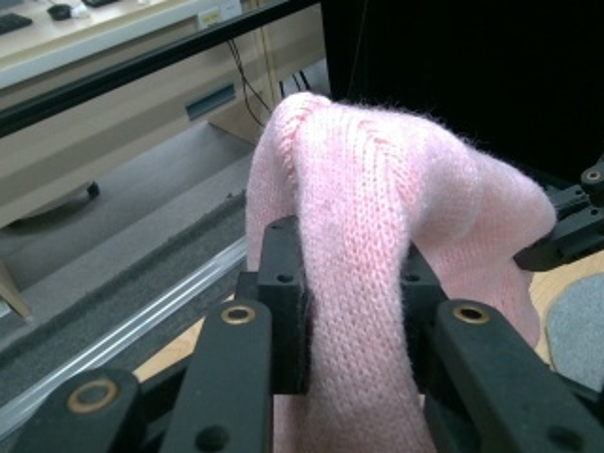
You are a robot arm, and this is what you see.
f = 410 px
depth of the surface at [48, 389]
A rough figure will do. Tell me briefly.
Looks like 110 cm.

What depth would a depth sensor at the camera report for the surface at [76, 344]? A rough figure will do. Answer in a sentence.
The camera is 121 cm from the surface at [76, 344].

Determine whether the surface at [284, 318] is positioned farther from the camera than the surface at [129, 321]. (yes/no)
No

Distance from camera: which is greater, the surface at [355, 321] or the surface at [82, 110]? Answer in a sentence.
The surface at [82, 110] is farther.

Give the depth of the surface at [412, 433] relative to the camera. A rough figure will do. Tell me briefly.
Estimated at 8 cm.

